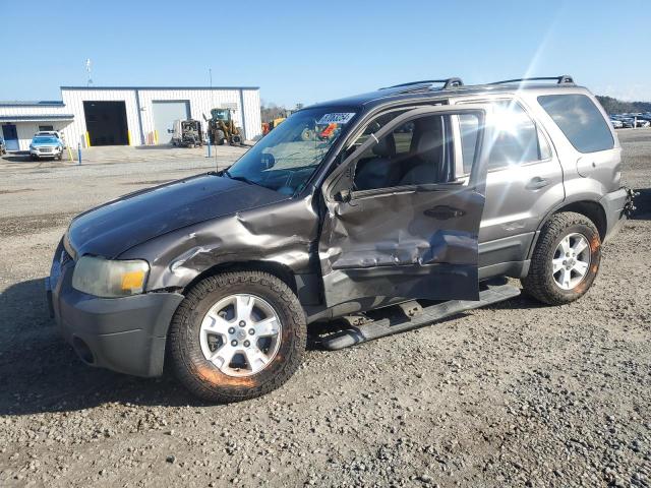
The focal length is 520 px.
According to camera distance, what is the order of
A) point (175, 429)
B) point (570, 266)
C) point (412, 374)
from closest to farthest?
point (175, 429) < point (412, 374) < point (570, 266)

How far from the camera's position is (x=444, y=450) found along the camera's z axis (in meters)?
2.74

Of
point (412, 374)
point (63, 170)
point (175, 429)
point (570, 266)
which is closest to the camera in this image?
point (175, 429)

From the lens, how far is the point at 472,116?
158 inches

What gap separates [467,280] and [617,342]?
51.5 inches

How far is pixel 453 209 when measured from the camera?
3727 millimetres

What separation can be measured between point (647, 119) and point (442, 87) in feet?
199

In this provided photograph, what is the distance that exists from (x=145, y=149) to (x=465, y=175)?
43.7 metres

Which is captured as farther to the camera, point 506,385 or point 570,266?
point 570,266

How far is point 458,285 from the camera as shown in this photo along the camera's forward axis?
3742 millimetres

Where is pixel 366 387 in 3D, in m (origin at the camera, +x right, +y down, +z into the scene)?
(0.27, 0.94, 3.40)

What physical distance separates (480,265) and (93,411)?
2976mm

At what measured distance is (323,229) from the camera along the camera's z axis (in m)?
3.46

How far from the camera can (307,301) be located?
3516 millimetres

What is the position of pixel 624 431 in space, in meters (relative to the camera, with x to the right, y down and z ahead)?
(1.63, 1.02, 2.83)

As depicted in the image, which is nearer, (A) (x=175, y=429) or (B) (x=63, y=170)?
(A) (x=175, y=429)

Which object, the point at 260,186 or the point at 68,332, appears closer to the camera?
the point at 68,332

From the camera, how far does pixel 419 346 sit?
3986 mm

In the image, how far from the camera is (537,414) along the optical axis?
303 centimetres

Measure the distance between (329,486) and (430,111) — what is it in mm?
2576

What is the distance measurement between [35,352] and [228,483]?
231cm

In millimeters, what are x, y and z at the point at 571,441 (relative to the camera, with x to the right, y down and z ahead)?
(1307, 1053, 2760)

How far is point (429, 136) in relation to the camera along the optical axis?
4012mm
